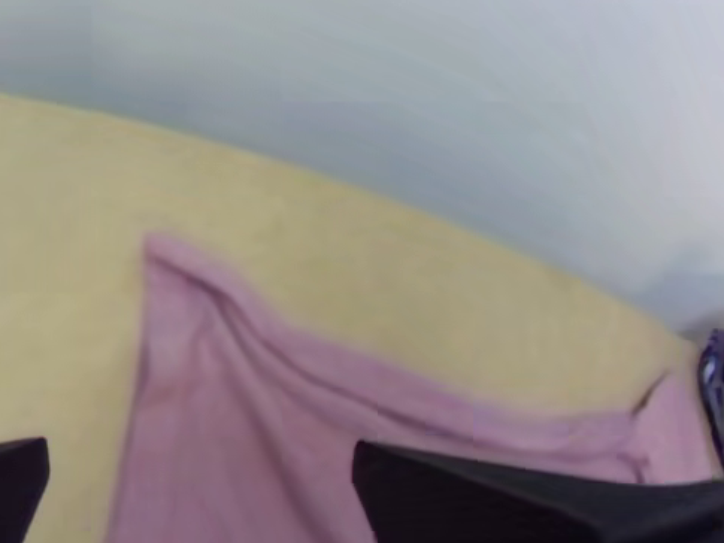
<question>which is deeper the point at x=415, y=212 or the point at x=317, y=305</question>
<answer>the point at x=415, y=212</answer>
<question>From where this photo was taken, how far away is the point at x=544, y=148, in cm?</question>
<answer>45.8 centimetres</answer>
<question>Of the point at x=126, y=287 and the point at x=181, y=54, which is a longer way from the camera?</question>
<answer>the point at x=181, y=54</answer>
